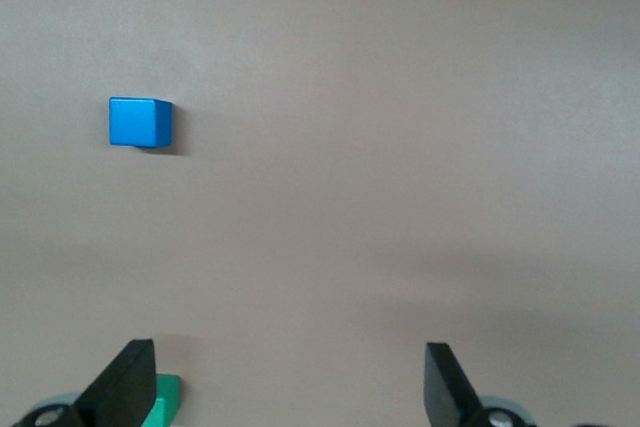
Question: Would the blue block @ (139, 120) remain out ahead of the end effector after it moves 5 inches forward? Answer in JSON.
Answer: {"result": true}

Question: What do the fingertips have to move, sideways, up/down and forward/back, to reach the green cube in inches? Roughly is fine. Answer in JSON. Use signs: + is right and up and forward.
Answer: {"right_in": -7, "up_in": -9, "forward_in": 13}

Question: Should the end effector go left or right so it's aligned with the blue block @ (139, 120)? Answer in JSON.
Answer: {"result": "left"}

Question: To get the blue block @ (139, 120) straight ahead of the gripper, up or down in its camera view? Answer in JSON.
Answer: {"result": "up"}

